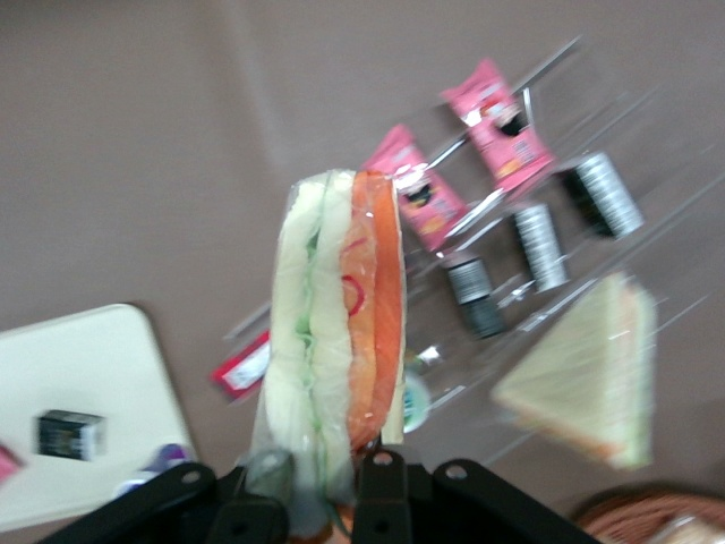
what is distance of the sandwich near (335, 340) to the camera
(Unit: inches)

5.1 inches

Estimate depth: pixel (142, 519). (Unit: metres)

0.088 metres

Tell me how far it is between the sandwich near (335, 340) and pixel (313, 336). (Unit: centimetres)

0.7 centimetres

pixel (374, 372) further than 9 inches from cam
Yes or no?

no

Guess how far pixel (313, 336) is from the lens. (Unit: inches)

5.1 inches

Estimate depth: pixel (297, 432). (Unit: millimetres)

120 millimetres

